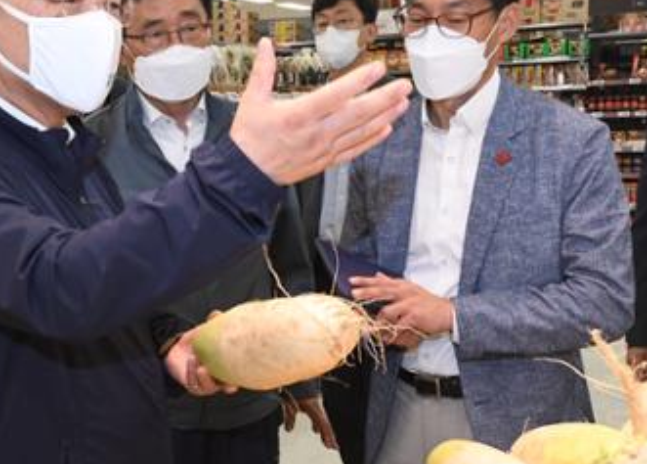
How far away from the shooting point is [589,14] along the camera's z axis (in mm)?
9426

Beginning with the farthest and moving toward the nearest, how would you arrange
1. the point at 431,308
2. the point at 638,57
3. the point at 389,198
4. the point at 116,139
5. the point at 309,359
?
the point at 638,57, the point at 116,139, the point at 389,198, the point at 431,308, the point at 309,359

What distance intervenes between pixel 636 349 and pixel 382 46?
7.15 metres

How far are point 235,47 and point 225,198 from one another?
763 cm

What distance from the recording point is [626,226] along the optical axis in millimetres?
2000

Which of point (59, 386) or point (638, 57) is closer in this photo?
point (59, 386)

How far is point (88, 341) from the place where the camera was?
1295mm

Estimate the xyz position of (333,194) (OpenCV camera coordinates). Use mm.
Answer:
(25, -90, 2372)

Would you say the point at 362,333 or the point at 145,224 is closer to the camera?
the point at 145,224

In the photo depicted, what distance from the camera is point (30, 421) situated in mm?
1366

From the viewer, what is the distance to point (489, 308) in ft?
6.16

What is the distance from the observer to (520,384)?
2002 millimetres

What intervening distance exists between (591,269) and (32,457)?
1148mm

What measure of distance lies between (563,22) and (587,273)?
26.8ft

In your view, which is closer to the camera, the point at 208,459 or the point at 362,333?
the point at 362,333

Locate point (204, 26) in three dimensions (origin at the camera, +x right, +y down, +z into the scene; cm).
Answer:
(-32, -56, 268)

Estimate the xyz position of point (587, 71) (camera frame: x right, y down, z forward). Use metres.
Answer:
(2.56, -1.55, 9.39)

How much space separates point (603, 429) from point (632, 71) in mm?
8701

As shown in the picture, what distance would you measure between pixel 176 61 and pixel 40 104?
997 millimetres

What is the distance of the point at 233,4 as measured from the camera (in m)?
9.80

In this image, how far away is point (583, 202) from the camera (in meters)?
2.00

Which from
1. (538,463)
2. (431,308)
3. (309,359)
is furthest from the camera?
(431,308)

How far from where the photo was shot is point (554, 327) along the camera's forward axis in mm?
1897
